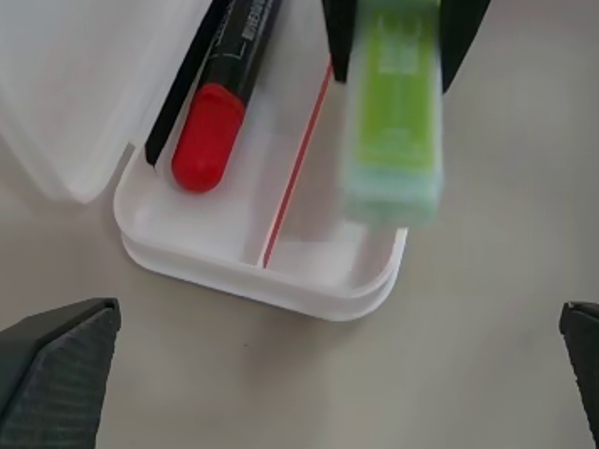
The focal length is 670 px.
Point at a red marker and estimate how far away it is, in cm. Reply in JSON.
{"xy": [217, 110], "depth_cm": 20.8}
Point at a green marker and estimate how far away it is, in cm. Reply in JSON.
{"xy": [392, 160], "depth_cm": 14.3}
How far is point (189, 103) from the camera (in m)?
0.227
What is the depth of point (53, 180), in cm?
16.4
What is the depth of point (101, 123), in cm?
18.2
